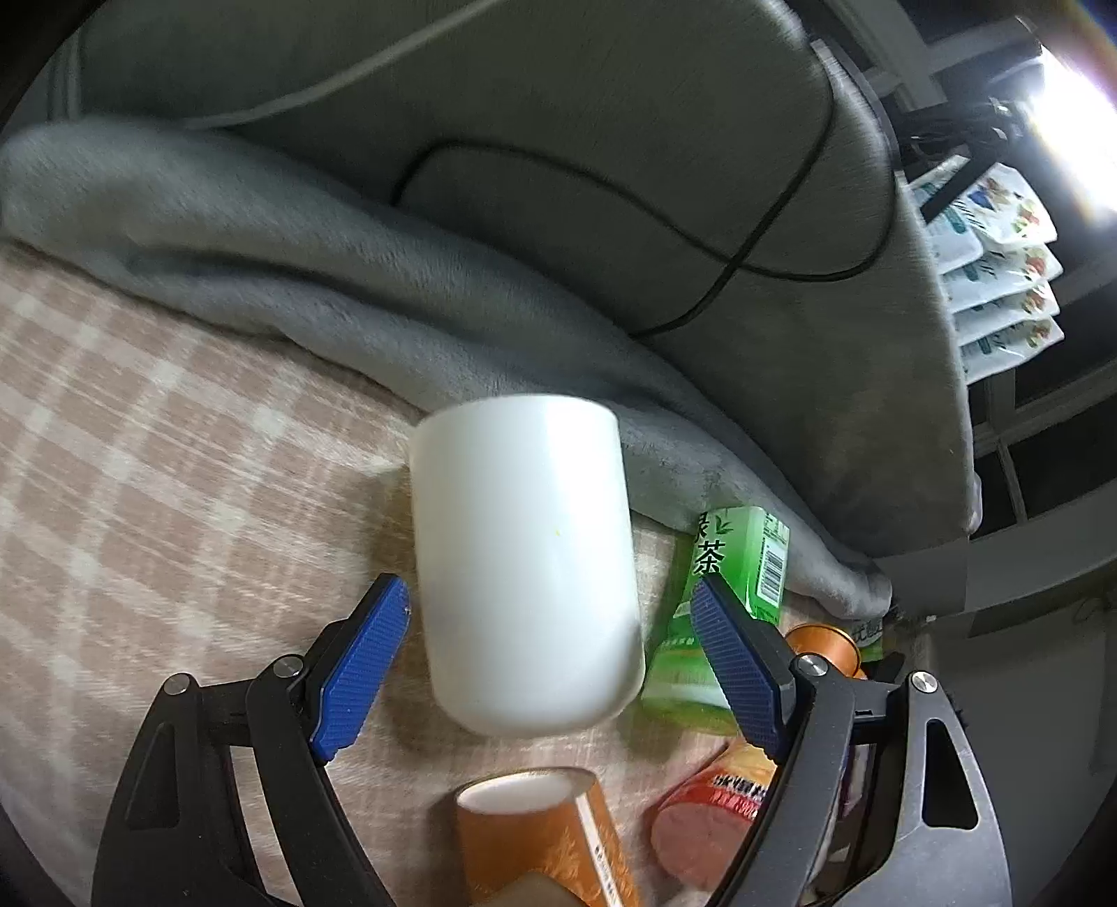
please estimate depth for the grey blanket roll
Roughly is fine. Approx. 125 mm.
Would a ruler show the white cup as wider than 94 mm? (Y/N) N.
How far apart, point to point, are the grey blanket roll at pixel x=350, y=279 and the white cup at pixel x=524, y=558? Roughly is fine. Approx. 108 mm.
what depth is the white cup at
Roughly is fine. Approx. 104 mm.
